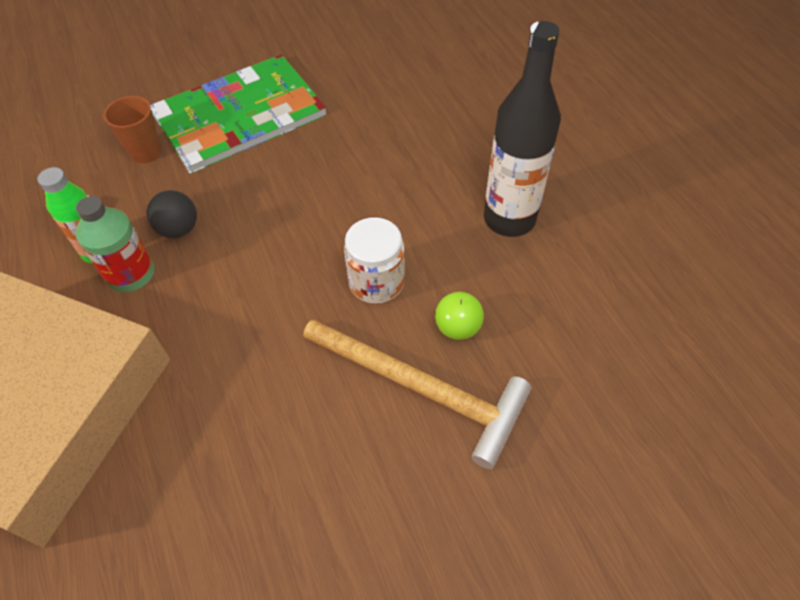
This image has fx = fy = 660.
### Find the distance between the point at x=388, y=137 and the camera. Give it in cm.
About 103.7 centimetres.

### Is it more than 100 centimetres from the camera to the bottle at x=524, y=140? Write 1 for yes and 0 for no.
0

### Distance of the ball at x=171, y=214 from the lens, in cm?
Roughly 88.1 centimetres.

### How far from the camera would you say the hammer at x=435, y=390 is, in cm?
Somewhere near 77.0 centimetres.

